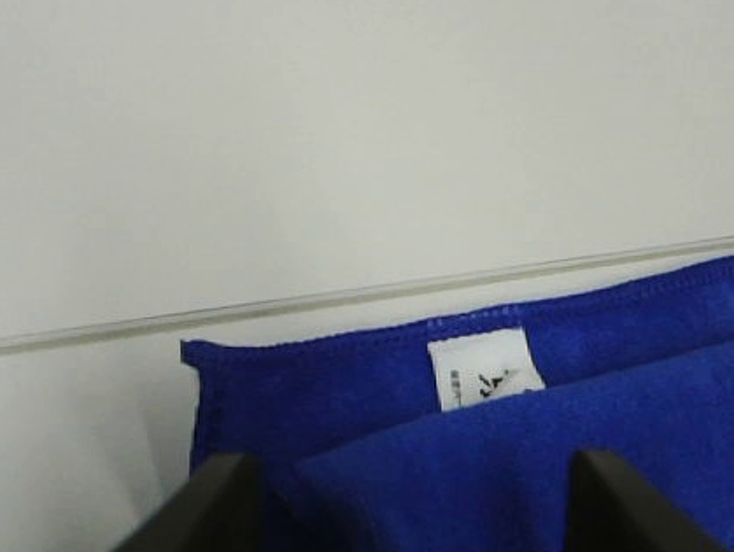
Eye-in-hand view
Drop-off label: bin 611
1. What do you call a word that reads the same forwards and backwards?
It is called a palindrome.
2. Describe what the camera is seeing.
A blue cloth with a white label sewn to its edge lies against a pale surface crossed by a thin seam, with two dark, blurry gripper fingers at the bottom.
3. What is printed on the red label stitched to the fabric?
The label is white, with dark markings.
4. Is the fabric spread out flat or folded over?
It is folded over on itself.
5. What distance separates the small white tag near column 479, row 374 from the camera? No need to be exact. Answer in a sentence.
Looking through the camera, the small white tag near column 479, row 374 is about 0.20 metres away.
6. depth from camera for the point at column 310, row 207
No need to be exact. Answer in a sentence.
The photo places the point at column 310, row 207 at a depth of 0.22 metres.
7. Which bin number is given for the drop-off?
The drop-off is bin 611.
